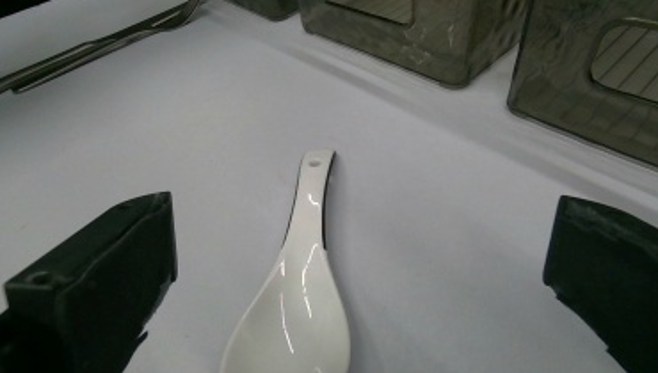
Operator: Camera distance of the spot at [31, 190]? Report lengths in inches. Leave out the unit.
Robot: 9.0
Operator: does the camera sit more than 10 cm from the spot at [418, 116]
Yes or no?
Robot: Yes
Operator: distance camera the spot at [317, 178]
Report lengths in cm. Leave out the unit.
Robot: 18.2
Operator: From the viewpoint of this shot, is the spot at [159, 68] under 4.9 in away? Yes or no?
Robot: No
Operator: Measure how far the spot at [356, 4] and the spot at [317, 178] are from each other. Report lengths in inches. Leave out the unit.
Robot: 7.9
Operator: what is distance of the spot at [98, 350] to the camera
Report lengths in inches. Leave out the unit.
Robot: 2.5
